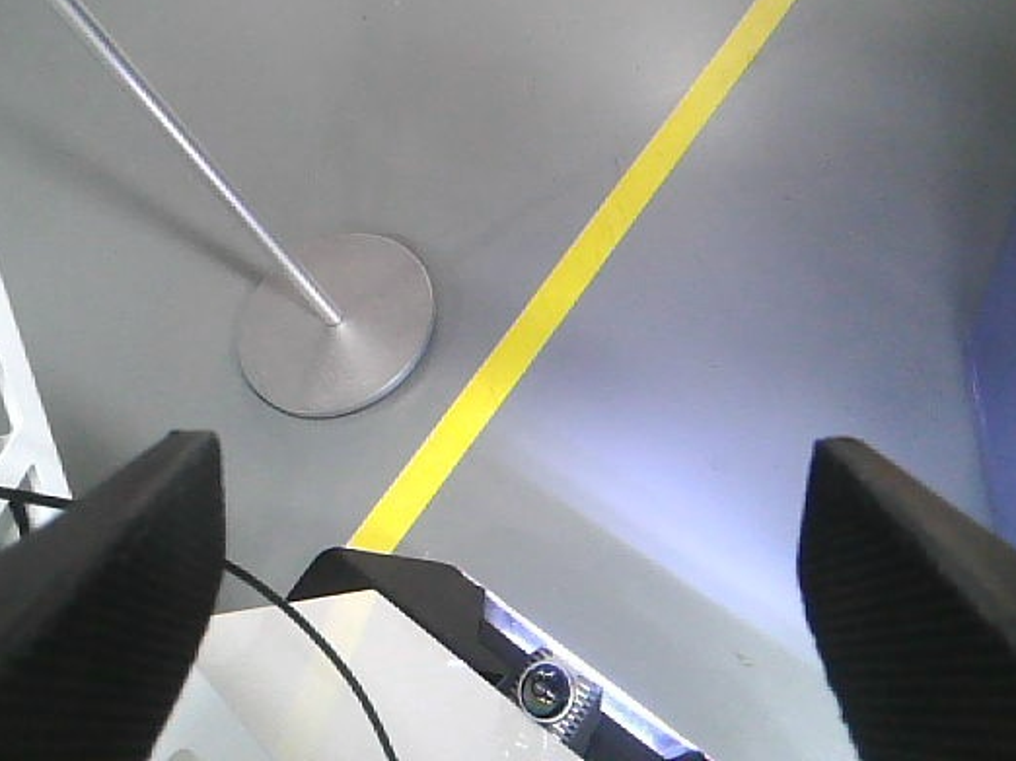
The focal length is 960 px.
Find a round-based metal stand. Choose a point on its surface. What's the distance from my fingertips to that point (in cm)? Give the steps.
Where the fingertips would meet: pixel (521, 509), depth ≈ 12.0 cm
Round-based metal stand: pixel (308, 366), depth ≈ 127.6 cm
Forward = object depth - fingertip depth = 127.6 - 12.0 = 115.6 cm
Right of the fingertips ≈ -28.2 cm
Down from the fingertips ≈ 9.8 cm
Total distance = sqrt(forward^2 + right^2 + down^2) = sqrt(115.6^2 + (-28.2)^2 + 9.8^2) = 119.4 cm
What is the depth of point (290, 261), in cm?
116.9
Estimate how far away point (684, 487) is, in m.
1.09
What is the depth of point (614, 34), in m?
1.51
